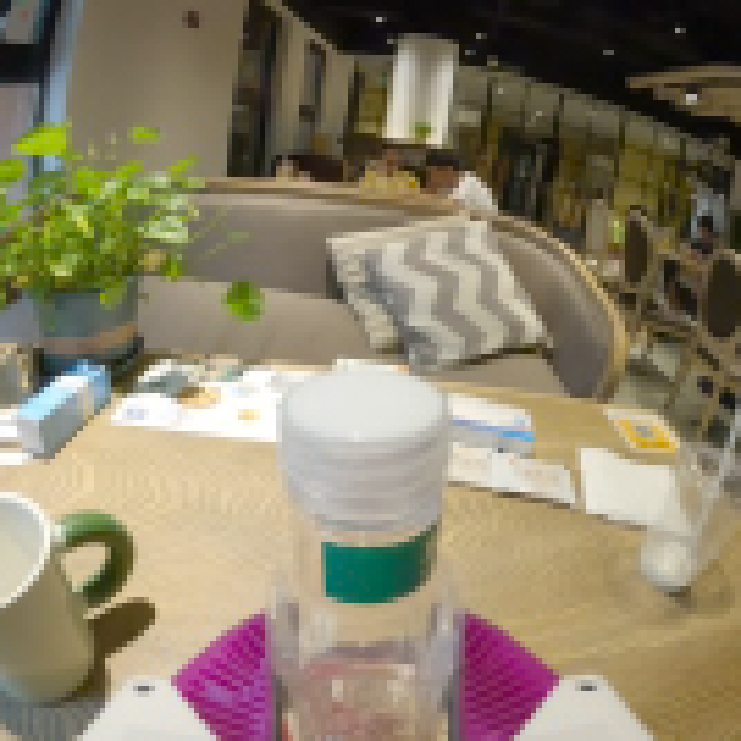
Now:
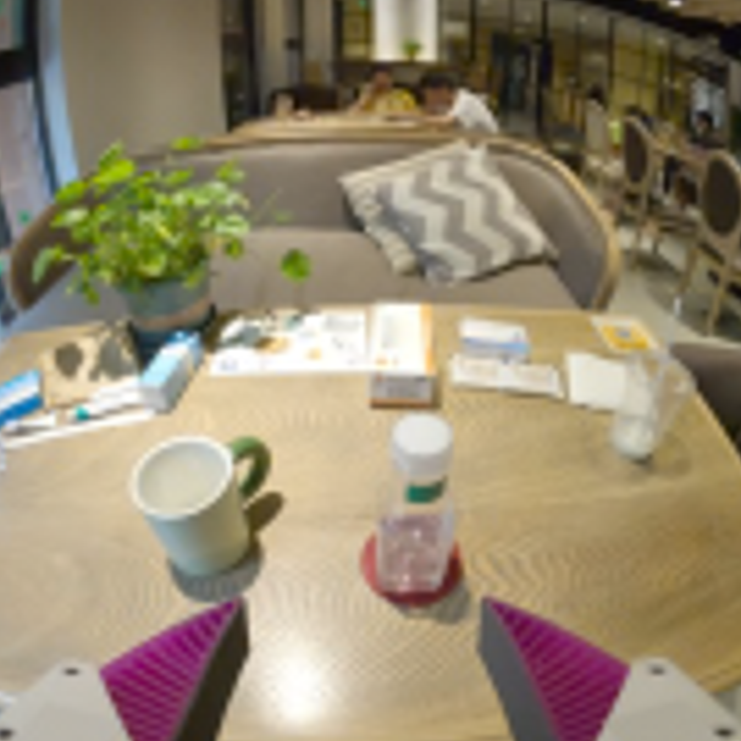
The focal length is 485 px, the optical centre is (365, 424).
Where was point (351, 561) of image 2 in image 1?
hidden
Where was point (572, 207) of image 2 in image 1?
[576, 293]
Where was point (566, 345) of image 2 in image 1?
[578, 439]
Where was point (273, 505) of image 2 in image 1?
[141, 621]
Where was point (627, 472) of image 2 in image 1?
[661, 611]
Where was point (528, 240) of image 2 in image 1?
[523, 326]
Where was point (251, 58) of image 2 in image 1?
[263, 118]
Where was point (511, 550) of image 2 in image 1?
hidden
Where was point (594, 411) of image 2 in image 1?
[617, 526]
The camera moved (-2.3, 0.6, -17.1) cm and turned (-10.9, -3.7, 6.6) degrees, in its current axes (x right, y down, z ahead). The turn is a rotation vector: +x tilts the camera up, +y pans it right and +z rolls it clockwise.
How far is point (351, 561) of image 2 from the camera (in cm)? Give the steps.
Same point in image 1: hidden, so can't triangulate
Depth by eye ≈ 41.7 cm
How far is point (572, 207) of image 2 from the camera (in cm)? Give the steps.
Same point in image 1: (576, 293)
Lens distortion: too large to triangulate
Depth by eye ≈ 121.2 cm
